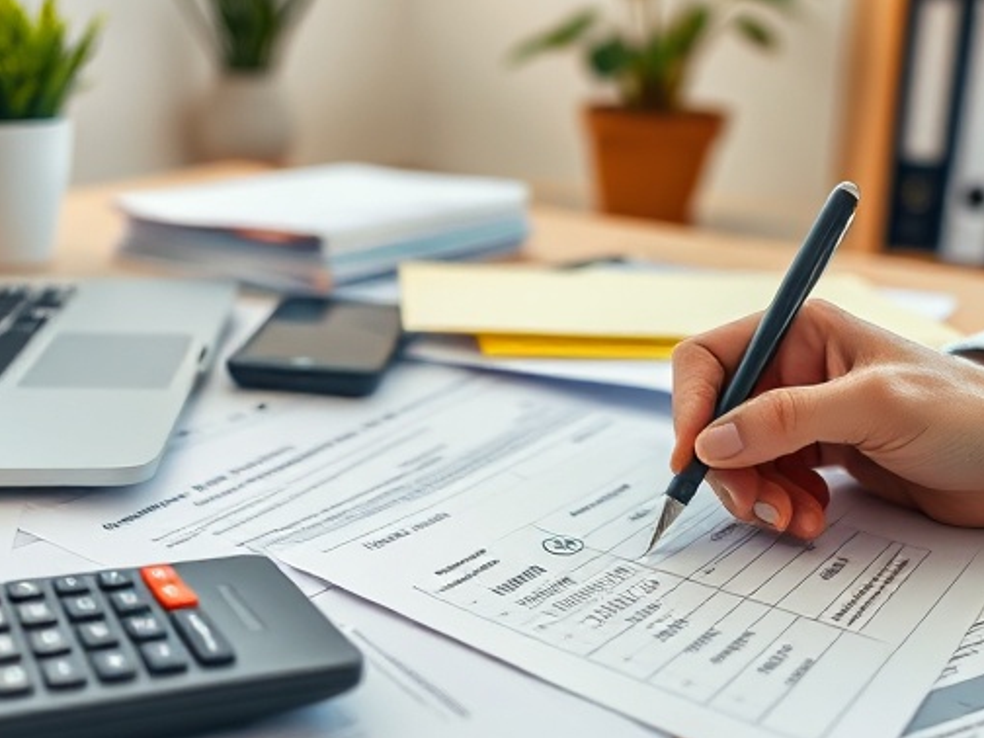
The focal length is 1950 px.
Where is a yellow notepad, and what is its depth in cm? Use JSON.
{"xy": [614, 305], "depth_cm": 76.1}
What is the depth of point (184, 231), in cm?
87.4
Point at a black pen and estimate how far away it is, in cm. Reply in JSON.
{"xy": [770, 336], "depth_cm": 57.9}
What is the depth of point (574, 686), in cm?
47.9
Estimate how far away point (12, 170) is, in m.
0.84
